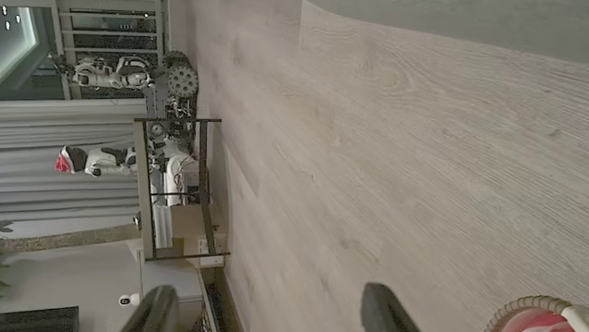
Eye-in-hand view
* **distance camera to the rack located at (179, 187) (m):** 3.13
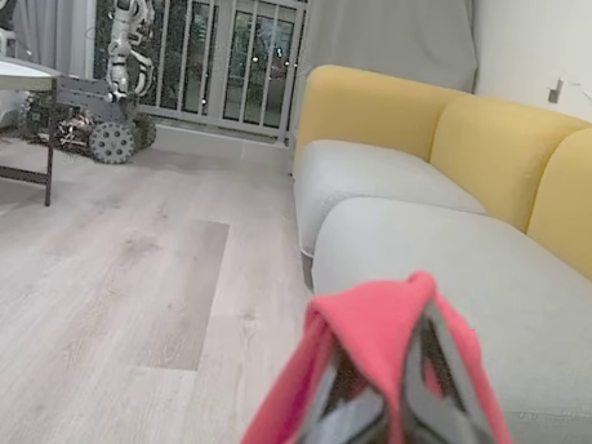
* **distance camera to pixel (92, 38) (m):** 3.83
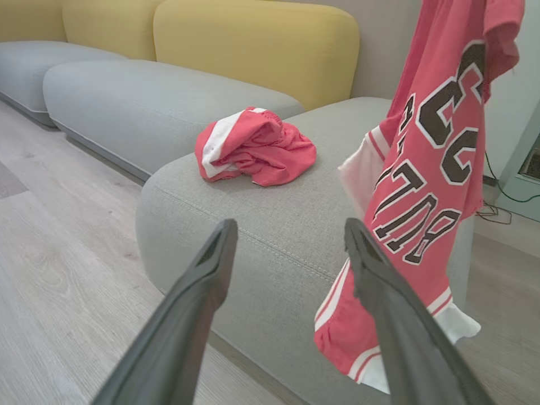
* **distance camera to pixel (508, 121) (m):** 1.08
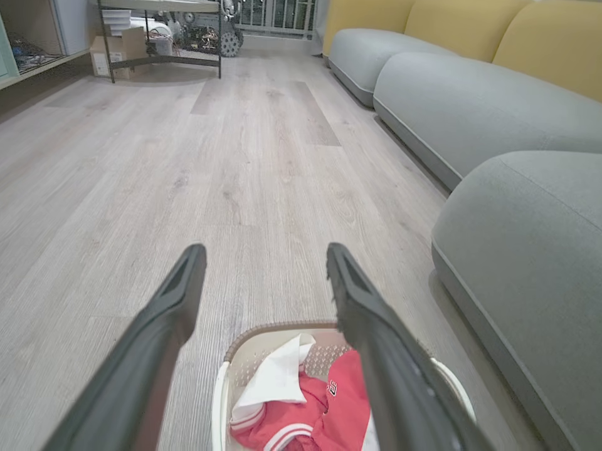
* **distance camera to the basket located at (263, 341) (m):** 0.45
